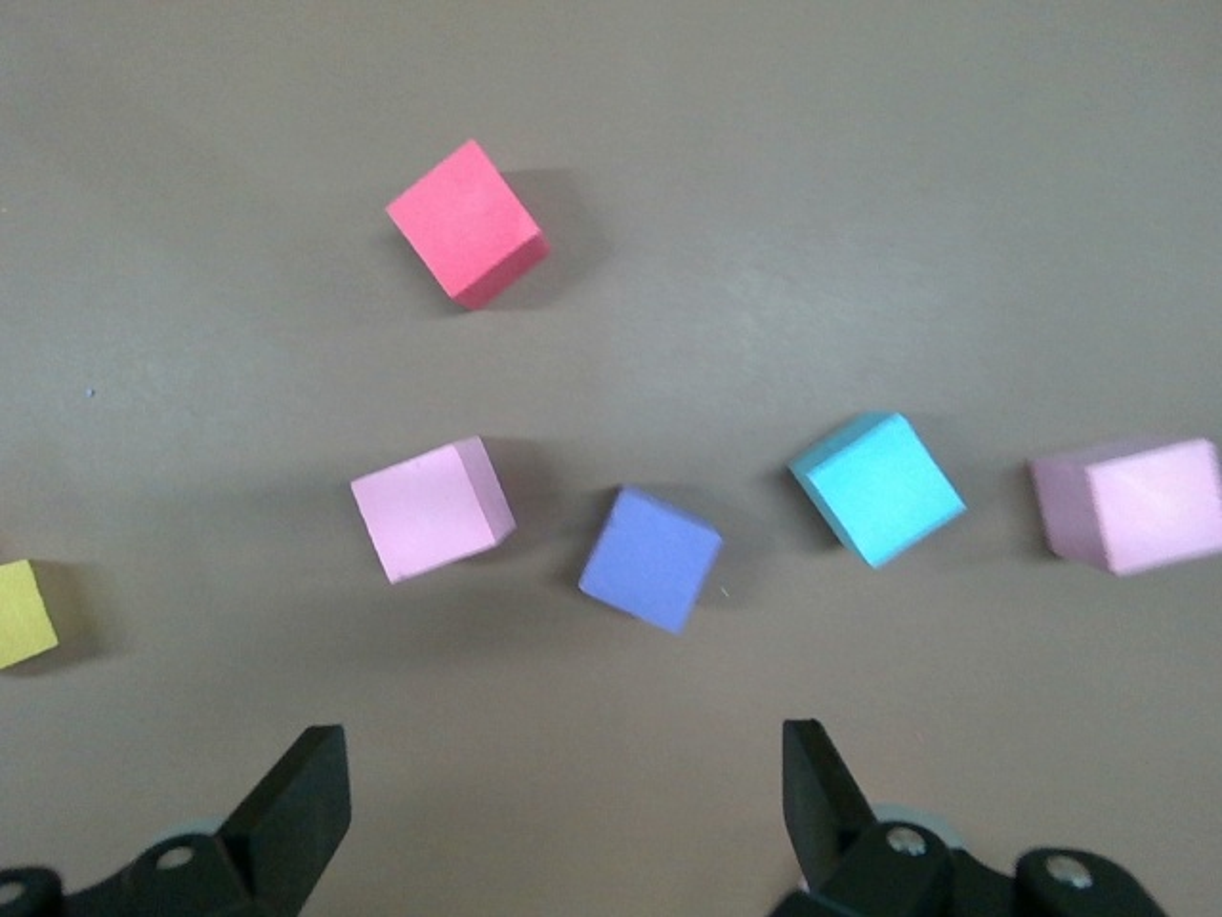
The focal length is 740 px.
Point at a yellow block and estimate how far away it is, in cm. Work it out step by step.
Pixel: (23, 602)
Edges: (29, 562), (29, 656)
Apparent size = 656 - 562 = 94 px
True size ≈ 5.8 cm
Depth = focal length × true size / apparent size = 740 × 5.8 / 94 = 45.7 cm
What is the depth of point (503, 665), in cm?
46.5
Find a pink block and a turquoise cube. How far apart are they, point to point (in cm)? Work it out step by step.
Pink block: at (461, 214), depth ≈ 38.4 cm
Turquoise cube: at (871, 476), depth ≈ 38.9 cm
Difference across the image ≈ 25.5 cm
Depth difference = 38.9 - 38.4 = 0.5 cm
Straight-line distance = √(difference across the image² + depth difference²) = √(25.5² + 0.5²) = 25.5 cm
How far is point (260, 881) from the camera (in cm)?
11.2
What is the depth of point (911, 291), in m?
0.436
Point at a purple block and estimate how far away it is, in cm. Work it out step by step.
Pixel: (655, 553)
Edges: (627, 613), (675, 506)
Apparent size = √((675 - 627)² + (613 - 506)²) = 117 px
True size ≈ 6.3 cm
Depth = focal length × true size / apparent size = 740 × 6.3 / 117 = 39.8 cm
